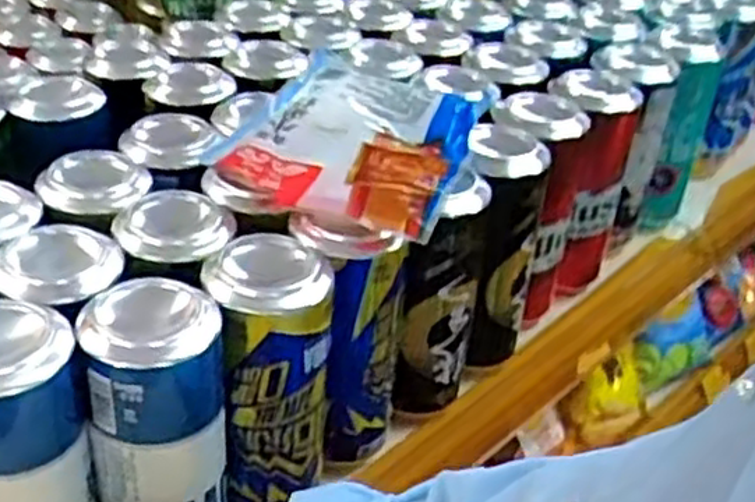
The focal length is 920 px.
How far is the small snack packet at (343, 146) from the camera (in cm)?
53.7
